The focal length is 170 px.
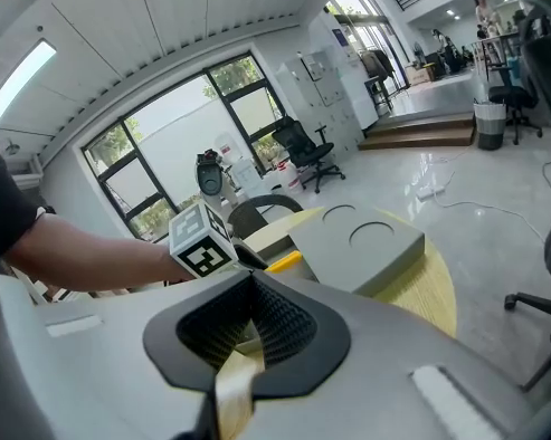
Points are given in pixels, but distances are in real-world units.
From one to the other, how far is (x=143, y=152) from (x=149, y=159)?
15.1cm

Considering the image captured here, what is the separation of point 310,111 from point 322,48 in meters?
1.78

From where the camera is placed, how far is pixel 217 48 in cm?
174.2

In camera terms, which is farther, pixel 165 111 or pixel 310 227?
pixel 165 111

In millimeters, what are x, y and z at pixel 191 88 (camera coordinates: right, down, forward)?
(-1366, -2150, 2052)

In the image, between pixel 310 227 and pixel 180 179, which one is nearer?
pixel 310 227

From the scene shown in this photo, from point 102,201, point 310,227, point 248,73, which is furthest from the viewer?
point 248,73

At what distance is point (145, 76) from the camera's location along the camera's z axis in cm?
145.3

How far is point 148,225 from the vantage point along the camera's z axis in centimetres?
249.9

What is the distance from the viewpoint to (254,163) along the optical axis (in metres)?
2.83

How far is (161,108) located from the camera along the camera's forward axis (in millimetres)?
1982

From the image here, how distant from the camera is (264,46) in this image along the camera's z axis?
1.98 m

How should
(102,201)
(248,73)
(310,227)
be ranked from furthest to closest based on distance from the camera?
(248,73), (102,201), (310,227)

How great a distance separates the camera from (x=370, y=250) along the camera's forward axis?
0.915 feet

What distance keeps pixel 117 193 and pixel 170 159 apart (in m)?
1.15

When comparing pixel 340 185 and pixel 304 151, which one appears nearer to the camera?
pixel 340 185

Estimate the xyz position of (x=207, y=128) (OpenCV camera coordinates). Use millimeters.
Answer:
(-1116, -1488, 2371)

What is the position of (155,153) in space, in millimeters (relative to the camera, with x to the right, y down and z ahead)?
(-1935, -1027, 2182)

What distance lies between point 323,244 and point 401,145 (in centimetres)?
262.9

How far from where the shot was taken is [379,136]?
2475 millimetres

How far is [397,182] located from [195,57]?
329.3 cm

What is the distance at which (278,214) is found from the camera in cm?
231.2

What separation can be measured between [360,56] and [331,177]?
3.36 m
